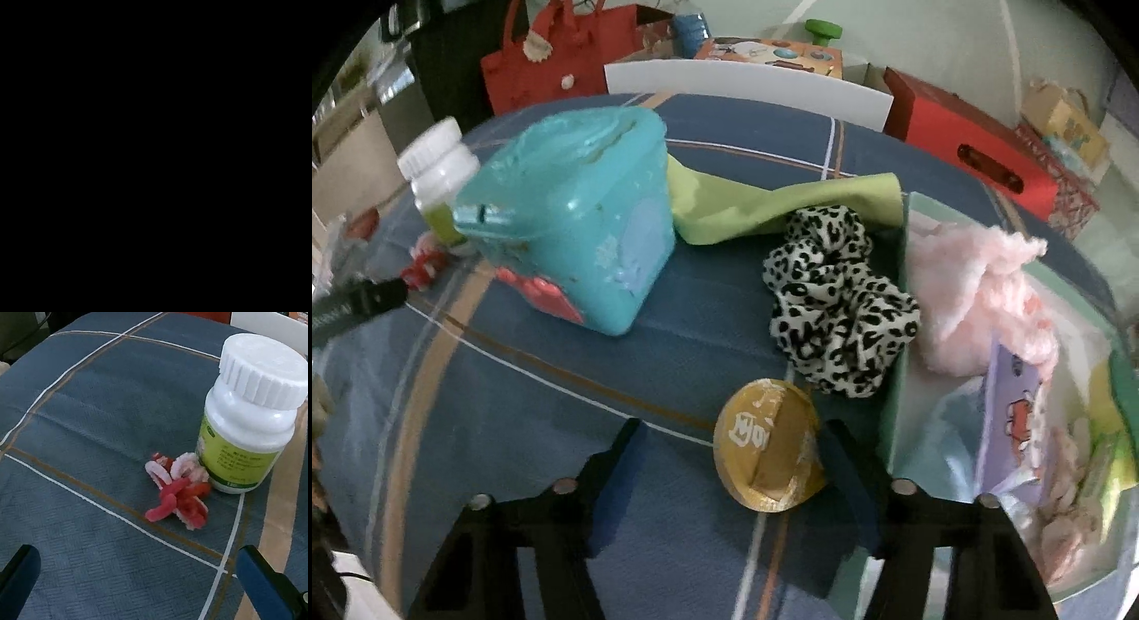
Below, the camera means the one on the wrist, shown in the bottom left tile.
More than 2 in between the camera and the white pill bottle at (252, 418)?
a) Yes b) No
a
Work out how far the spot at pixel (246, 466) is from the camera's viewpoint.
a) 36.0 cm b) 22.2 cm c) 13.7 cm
c
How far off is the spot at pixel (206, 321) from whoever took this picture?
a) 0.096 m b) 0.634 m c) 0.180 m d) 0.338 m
d
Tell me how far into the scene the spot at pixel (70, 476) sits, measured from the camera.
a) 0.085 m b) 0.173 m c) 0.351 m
b
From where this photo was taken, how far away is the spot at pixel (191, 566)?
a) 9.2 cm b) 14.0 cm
b
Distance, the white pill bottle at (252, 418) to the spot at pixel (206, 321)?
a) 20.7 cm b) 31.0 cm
b
